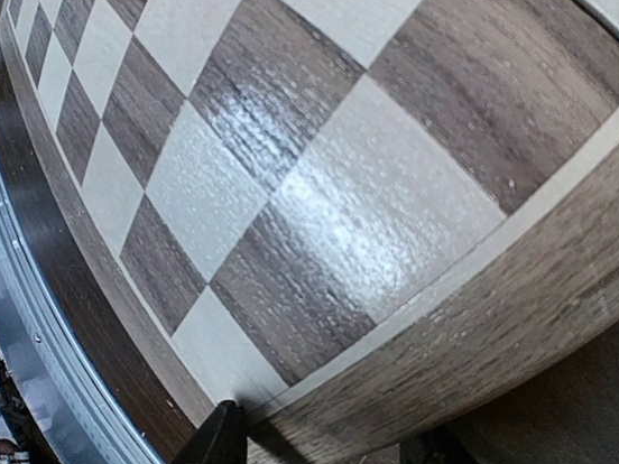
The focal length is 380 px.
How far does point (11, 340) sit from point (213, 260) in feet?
1.738

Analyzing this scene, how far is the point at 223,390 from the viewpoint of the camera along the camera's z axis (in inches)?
3.81

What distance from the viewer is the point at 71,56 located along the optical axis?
103 millimetres

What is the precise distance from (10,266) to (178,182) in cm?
33.1

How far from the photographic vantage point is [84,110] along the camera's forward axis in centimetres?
10.2

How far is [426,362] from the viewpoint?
0.206 feet

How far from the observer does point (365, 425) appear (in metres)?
0.075

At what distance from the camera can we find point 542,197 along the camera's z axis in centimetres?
4.6

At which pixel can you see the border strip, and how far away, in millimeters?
(479, 318), 56 millimeters

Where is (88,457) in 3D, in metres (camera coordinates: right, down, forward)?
(-0.247, 0.255, 0.325)

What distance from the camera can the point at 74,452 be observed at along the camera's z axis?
1.212ft

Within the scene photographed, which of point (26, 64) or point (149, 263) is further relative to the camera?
point (26, 64)

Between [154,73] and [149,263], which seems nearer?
[154,73]

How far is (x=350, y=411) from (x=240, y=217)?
0.155 feet

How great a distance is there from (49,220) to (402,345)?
0.754ft

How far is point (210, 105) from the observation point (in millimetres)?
72

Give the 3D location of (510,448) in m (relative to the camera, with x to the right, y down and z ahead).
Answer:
(0.053, 0.058, 0.080)

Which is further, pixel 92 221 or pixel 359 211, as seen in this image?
pixel 92 221
